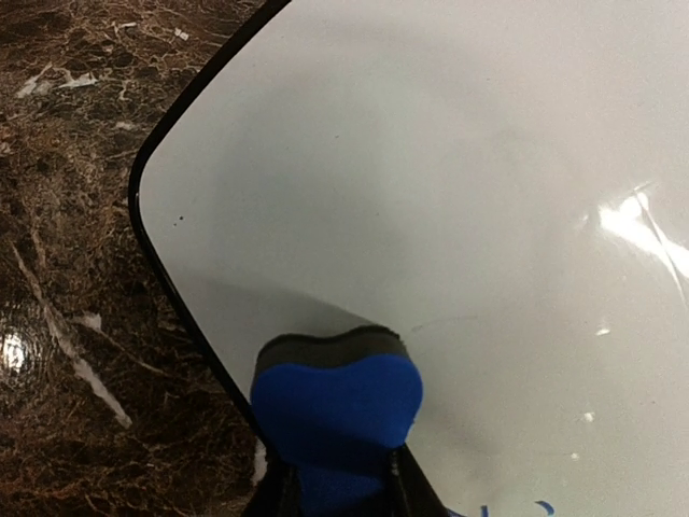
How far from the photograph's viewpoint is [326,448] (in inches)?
3.08

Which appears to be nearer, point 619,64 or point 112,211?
point 619,64

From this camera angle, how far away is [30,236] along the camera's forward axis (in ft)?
0.375

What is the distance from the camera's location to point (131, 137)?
0.150m

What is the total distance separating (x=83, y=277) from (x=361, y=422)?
11.7 cm

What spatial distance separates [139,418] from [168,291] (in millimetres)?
51

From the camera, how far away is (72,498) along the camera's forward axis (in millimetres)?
90

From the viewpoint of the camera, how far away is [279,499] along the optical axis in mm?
70

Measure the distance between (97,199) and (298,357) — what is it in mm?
117

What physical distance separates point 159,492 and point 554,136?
0.557 feet

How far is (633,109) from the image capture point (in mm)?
68

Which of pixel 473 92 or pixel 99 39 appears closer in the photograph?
pixel 473 92

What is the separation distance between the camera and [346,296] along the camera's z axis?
0.309 ft

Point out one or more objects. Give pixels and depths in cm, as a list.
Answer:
- eraser (336,391): 7.6 cm

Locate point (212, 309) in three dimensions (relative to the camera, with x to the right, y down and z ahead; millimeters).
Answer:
(-38, 15, 110)

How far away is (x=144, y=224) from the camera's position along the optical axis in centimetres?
11.5

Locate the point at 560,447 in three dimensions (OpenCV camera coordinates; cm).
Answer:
(6.4, 5.3, 8.2)

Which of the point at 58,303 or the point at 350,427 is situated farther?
the point at 58,303
